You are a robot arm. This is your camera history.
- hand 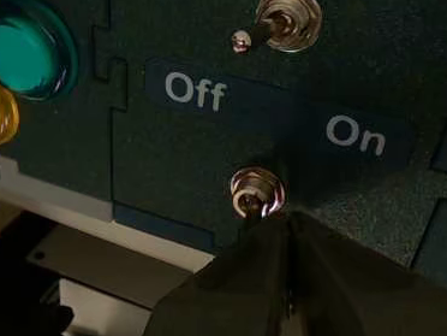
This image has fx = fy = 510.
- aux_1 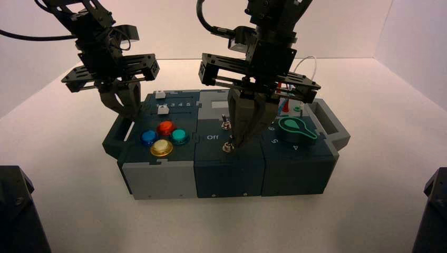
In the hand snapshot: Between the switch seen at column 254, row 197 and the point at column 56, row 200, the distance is 8.2 cm.
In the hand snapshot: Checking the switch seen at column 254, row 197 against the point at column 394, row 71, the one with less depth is the point at column 394, row 71.
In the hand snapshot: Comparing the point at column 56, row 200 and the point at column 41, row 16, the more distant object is the point at column 56, row 200.
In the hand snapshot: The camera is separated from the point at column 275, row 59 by 13.6 cm.
